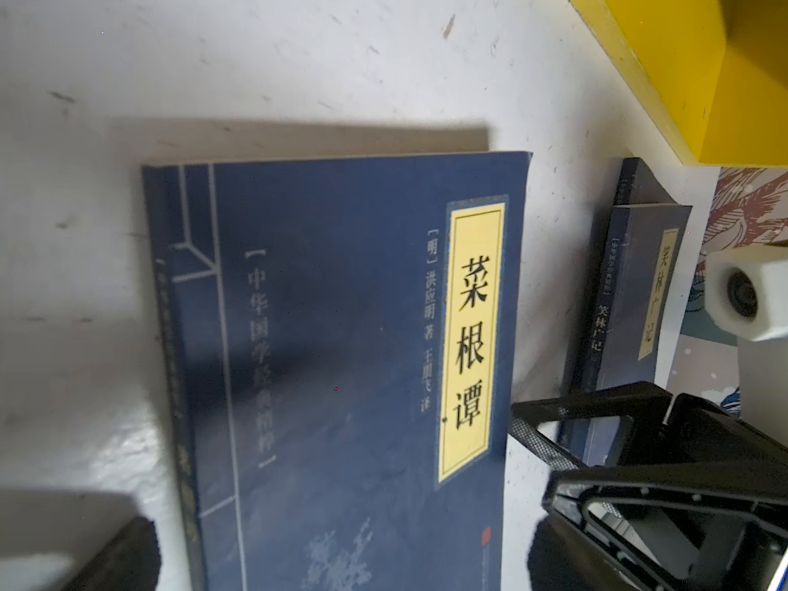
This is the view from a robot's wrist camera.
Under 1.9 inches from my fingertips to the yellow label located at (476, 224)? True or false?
false

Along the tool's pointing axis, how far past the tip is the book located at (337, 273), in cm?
Looks like 3.6 centimetres.

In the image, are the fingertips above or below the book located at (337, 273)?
The fingertips appear below the book located at (337, 273) in the image.

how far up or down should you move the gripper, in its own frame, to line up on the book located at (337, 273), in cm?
It's 4.2 centimetres up in the gripper's frame.

